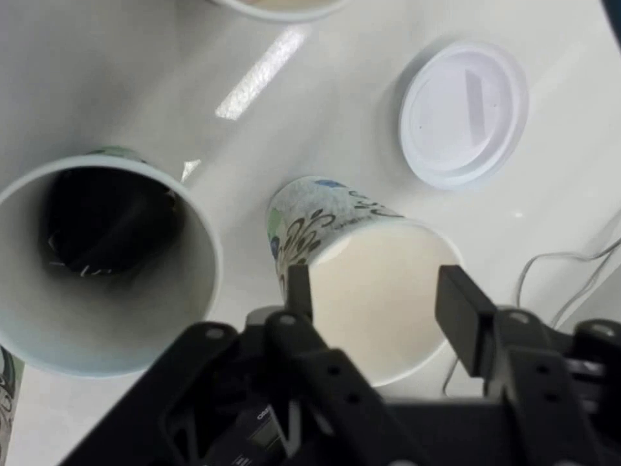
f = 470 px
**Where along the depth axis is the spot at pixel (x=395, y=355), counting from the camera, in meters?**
0.233 m.

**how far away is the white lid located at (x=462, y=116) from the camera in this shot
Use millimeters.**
319 mm.

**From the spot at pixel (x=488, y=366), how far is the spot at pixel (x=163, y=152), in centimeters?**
20.8 cm.

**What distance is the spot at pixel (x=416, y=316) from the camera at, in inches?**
9.4 in.

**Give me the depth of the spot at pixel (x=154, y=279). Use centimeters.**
23.2 cm.

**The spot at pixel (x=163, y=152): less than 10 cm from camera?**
No.

